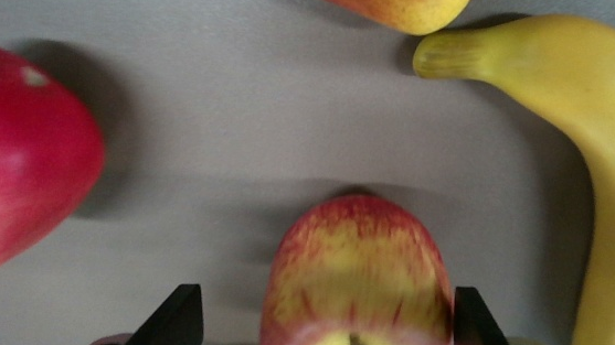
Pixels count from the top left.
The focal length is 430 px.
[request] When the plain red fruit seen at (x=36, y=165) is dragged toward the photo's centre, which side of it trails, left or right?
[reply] Left
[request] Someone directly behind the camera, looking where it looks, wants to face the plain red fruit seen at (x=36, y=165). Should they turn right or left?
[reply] Left
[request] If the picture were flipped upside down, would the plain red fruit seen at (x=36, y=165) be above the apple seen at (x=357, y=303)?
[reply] No
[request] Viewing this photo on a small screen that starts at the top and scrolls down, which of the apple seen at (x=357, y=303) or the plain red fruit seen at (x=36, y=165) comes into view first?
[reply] The plain red fruit
